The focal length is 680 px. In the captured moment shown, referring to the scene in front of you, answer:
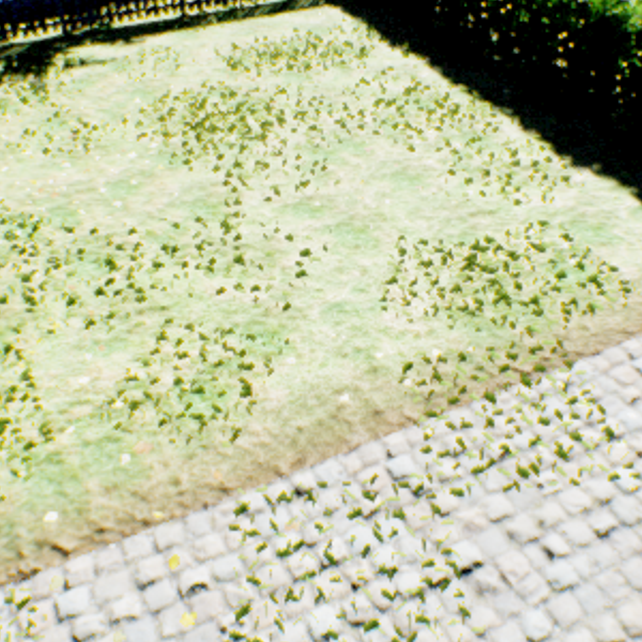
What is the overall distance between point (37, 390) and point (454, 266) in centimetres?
432

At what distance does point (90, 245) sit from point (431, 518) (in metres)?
5.08

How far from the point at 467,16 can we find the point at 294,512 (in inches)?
428

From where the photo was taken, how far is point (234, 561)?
5059mm

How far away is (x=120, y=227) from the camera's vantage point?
828 centimetres

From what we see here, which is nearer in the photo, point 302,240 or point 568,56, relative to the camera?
point 302,240

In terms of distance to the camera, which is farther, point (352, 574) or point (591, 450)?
point (591, 450)

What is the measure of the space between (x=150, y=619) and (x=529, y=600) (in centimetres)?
250

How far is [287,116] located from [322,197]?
2505 mm

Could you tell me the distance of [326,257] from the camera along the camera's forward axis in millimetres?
7646

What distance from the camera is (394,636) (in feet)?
14.9

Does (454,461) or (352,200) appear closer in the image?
(454,461)

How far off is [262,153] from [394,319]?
155 inches

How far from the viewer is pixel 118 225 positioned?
832 centimetres

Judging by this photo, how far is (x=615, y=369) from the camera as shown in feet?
20.4

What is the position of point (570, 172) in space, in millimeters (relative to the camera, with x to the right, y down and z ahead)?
(3292, -1988, 8787)

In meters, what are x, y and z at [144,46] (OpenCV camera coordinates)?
(-3.49, -5.48, 13.09)

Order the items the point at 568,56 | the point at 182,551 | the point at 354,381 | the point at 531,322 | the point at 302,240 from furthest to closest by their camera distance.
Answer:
the point at 568,56 → the point at 302,240 → the point at 531,322 → the point at 354,381 → the point at 182,551

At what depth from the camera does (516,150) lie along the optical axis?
9.20m

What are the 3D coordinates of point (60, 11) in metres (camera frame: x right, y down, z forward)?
(-5.28, -6.32, 13.41)

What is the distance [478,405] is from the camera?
19.6ft

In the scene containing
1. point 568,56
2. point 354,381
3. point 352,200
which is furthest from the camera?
point 568,56

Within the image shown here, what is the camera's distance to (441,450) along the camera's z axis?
5.66m
